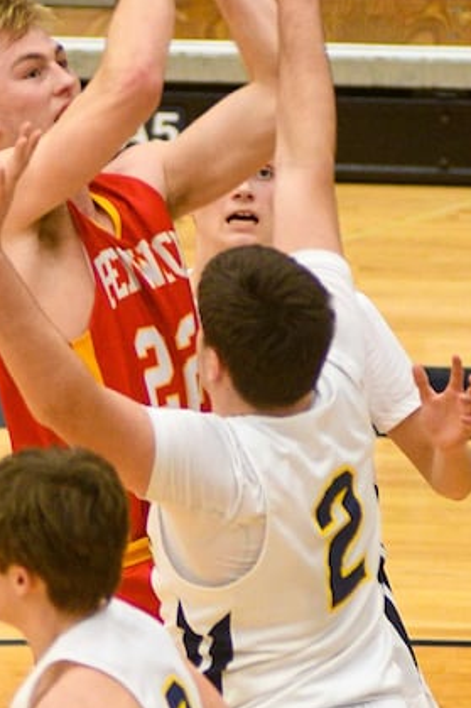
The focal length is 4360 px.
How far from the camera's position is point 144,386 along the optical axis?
6303 mm

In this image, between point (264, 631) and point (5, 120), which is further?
point (5, 120)

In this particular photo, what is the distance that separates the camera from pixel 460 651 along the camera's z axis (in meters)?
9.49

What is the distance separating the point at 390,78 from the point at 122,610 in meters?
13.0

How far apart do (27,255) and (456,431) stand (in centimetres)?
82

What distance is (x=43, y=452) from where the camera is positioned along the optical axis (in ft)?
15.0

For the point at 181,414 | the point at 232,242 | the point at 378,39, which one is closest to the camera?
the point at 181,414

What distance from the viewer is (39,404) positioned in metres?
5.17

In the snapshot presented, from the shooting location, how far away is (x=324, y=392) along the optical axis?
206 inches

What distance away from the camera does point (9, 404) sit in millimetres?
6366

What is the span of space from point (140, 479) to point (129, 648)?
24.7 inches

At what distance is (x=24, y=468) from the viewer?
4.49 meters

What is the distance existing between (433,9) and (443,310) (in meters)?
4.59

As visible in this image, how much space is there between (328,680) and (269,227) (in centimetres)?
275

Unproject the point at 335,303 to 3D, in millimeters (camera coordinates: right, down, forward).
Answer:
(126, -64, 5500)

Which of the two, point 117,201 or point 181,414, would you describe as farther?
point 117,201

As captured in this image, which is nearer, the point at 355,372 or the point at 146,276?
the point at 355,372

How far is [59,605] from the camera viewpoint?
4495 millimetres

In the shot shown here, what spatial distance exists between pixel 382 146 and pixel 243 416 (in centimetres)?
1256

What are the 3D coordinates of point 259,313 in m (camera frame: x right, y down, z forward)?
(0.03, -0.05, 5.00)

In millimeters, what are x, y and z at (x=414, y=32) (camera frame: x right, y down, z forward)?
(746, -1337, 18204)

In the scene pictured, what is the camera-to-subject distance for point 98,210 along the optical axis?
645cm

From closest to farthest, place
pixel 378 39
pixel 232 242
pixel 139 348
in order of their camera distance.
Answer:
1. pixel 139 348
2. pixel 232 242
3. pixel 378 39
